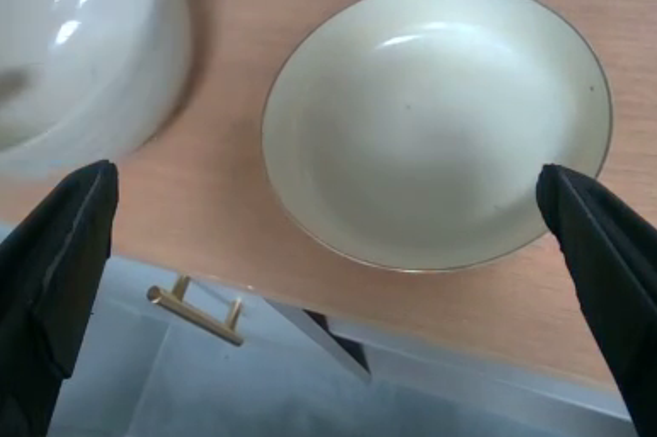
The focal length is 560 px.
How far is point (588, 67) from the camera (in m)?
0.268
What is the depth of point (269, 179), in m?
0.289
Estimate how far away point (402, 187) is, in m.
0.278
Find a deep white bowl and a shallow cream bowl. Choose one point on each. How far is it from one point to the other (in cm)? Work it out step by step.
Deep white bowl: pixel (63, 41), depth ≈ 39.8 cm
Shallow cream bowl: pixel (438, 118), depth ≈ 28.9 cm
Gap in the image plane ≈ 24.8 cm
Depth gap = 39.8 − 28.9 = 10.9 cm
Distance = √(gap in the image plane² + depth gap²) = √(24.8² + 10.9²) = 27.1 cm
